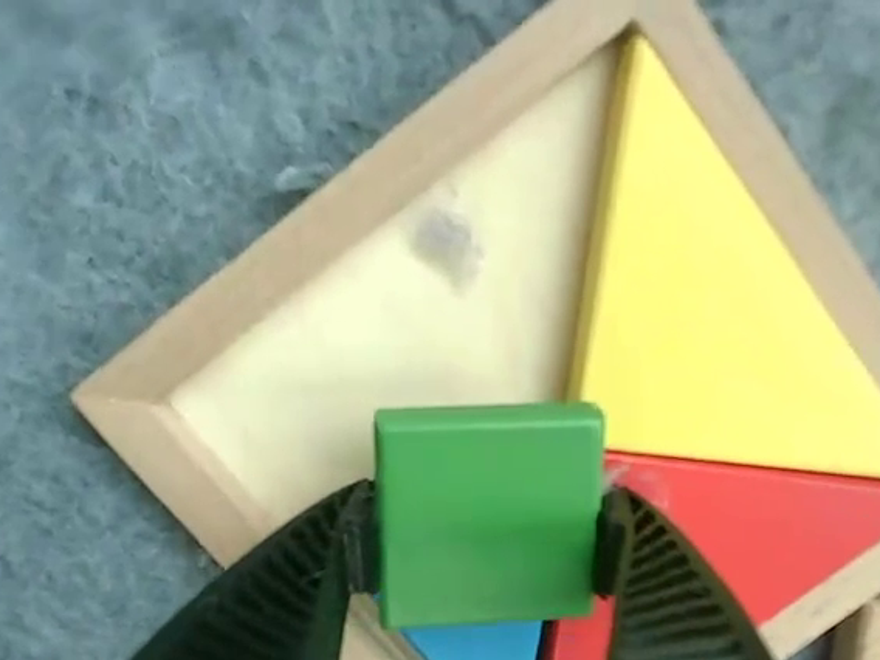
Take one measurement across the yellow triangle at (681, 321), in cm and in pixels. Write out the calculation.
Physical size ≈ 4.3 cm
Edges: (573, 393), (788, 250)
Apparent size = √((788 - 573)² + (393 - 250)²) = 258 px
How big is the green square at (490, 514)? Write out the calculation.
Physical size ≈ 3.4 cm
Edges: (380, 518), (597, 511)
Apparent size = √((597 - 380)² + (518 - 511)²) = 217 px
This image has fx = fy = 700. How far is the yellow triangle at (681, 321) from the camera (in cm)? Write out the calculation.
Distance = focal length · physical size / apparent size = 700 · 4.3 / 258 = 11.7 cm
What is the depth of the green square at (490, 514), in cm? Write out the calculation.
Distance = focal length · physical size / apparent size = 700 · 3.4 / 217 = 11.0 cm
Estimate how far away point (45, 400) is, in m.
0.126
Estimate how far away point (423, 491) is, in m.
0.107
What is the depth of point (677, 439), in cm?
12.3
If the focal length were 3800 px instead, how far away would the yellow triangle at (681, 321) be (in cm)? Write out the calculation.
Distance = focal length · physical size / apparent size = 3800 · 4.3 / 258 = 63.3 cm
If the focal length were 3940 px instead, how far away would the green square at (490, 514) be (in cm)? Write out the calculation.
Distance = focal length · physical size / apparent size = 3940 · 3.4 / 217 = 61.7 cm
